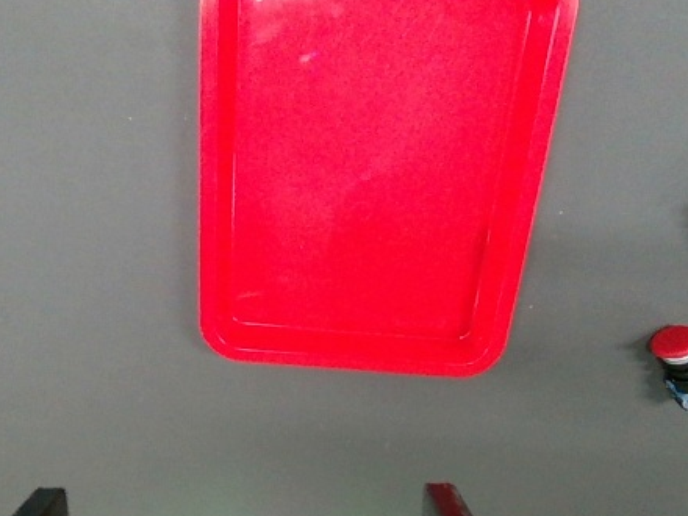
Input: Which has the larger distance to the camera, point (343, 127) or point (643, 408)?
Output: point (643, 408)
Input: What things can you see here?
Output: A red tray, a small red-topped object with a dark lower part, and what look like two gripper fingertips, over a grey surface.
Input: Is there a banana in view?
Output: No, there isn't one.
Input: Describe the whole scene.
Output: An empty red tray with rounded corners lies on a plain grey surface, with its far end out of view. A small object with a red top and a dark lower part is at the right edge. Two dark tips, likely the gripper's fingers, show along the bottom edge.
